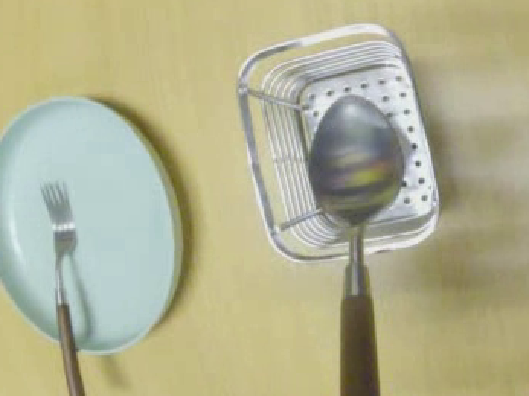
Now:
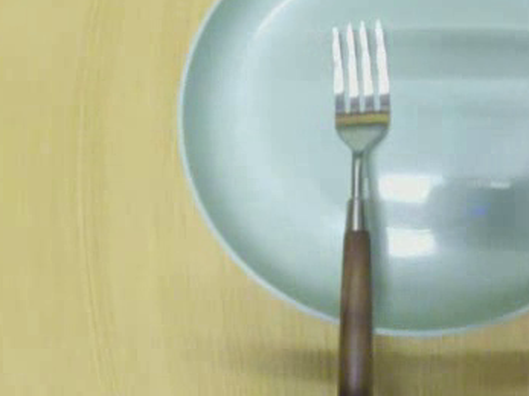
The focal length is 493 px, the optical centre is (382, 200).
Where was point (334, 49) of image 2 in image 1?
[44, 202]
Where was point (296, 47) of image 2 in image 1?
[28, 197]
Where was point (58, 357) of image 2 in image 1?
out of view
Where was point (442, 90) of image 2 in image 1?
[91, 217]
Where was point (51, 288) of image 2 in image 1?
out of view
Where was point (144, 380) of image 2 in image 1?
[26, 380]
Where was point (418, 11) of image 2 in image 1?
[73, 167]
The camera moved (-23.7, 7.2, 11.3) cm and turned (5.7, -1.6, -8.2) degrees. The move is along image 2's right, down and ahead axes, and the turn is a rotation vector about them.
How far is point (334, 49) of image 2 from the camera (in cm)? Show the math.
Match in image 1: (44, 202)
Lens distortion: too large to triangulate
Depth by eye ~ 21.8 cm
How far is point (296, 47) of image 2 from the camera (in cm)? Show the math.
Match in image 1: (28, 197)
Lens distortion: too large to triangulate
Depth by eye ~ 22.0 cm
